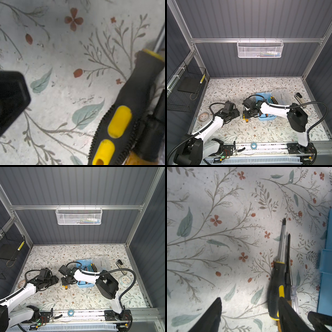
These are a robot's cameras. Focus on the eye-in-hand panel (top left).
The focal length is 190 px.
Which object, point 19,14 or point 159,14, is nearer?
point 159,14

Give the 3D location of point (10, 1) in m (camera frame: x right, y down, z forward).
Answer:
(-0.055, -0.060, 0.175)

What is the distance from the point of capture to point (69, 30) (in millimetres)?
151

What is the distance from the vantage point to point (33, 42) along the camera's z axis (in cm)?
16.7

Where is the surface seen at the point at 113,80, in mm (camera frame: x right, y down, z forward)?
(23, -1, 137)

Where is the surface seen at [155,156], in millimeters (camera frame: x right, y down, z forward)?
(46, 44, 111)

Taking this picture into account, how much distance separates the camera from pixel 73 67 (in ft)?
0.50

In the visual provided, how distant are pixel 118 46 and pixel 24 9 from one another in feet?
0.27

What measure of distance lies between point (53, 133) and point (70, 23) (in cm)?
8.3

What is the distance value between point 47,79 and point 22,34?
0.04 m

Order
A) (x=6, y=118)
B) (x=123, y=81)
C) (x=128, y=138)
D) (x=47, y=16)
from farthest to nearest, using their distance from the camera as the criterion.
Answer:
1. (x=47, y=16)
2. (x=123, y=81)
3. (x=128, y=138)
4. (x=6, y=118)

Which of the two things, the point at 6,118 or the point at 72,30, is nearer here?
the point at 6,118

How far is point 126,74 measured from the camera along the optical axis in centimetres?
13.2

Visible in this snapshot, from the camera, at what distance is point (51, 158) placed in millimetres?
167

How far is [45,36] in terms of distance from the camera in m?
0.16

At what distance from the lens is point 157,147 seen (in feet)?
0.36

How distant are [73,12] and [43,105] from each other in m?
0.07

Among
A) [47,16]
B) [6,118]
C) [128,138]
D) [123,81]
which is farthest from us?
[47,16]

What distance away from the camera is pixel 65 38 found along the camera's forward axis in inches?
6.04

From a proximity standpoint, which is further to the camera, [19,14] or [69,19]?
[19,14]

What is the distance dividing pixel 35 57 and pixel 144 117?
97 millimetres

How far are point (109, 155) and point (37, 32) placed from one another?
0.10 metres

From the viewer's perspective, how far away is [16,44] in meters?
0.17
